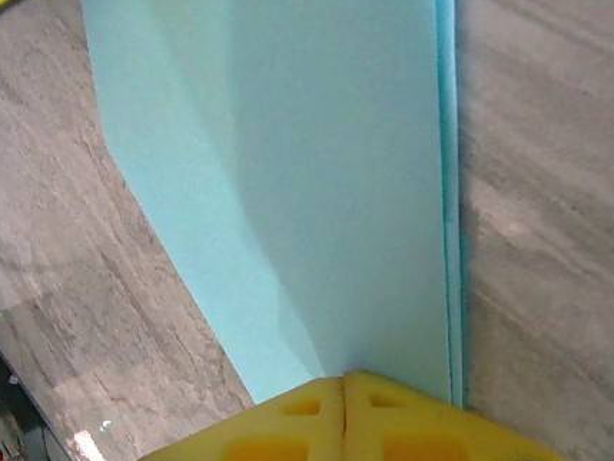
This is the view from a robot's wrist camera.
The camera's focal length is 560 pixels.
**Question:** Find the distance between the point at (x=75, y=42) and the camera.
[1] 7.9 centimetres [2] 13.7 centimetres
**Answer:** [2] 13.7 centimetres

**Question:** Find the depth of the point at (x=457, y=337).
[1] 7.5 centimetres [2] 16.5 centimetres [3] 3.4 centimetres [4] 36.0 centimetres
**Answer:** [1] 7.5 centimetres

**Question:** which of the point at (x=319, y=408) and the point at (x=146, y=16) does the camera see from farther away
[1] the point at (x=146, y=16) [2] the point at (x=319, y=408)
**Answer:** [1] the point at (x=146, y=16)

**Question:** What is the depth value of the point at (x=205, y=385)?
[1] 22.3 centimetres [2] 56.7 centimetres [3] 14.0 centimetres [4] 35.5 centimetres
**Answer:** [3] 14.0 centimetres

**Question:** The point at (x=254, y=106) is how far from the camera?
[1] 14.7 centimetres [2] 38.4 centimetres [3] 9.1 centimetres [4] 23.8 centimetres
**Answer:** [3] 9.1 centimetres

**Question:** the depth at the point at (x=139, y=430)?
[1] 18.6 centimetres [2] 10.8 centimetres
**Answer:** [1] 18.6 centimetres

